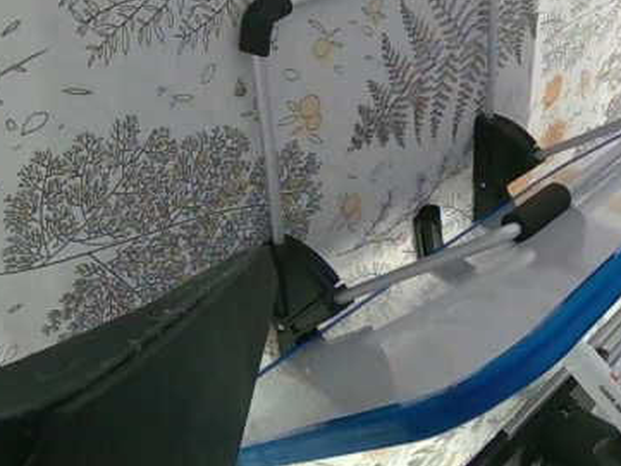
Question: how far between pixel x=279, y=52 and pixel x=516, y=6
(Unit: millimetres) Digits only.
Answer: 168

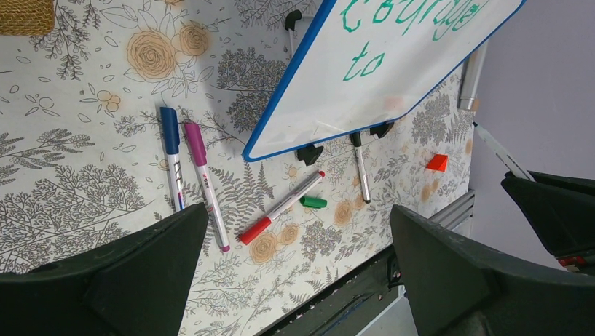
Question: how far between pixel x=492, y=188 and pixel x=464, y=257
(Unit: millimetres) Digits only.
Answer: 852

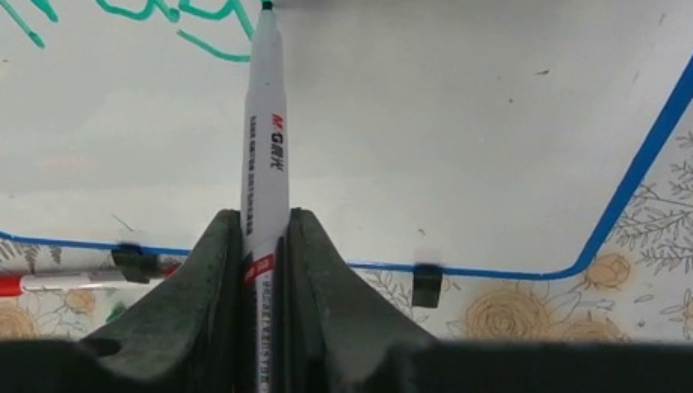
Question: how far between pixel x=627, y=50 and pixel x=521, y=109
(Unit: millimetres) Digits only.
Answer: 36

